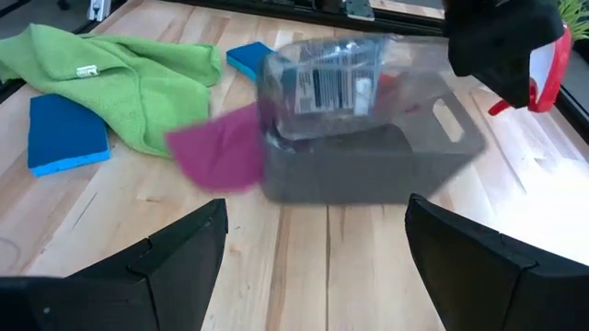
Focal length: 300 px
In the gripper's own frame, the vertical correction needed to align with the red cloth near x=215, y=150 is 4.1 cm down.
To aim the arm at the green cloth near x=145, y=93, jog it 18.2 cm to the left and 1.0 cm up.
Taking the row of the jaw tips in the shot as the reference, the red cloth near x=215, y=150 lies above it.
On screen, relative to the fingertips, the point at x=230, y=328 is lower.
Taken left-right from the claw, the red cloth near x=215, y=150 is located 9.1 cm to the left.
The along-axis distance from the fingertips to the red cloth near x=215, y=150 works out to 19.9 cm.
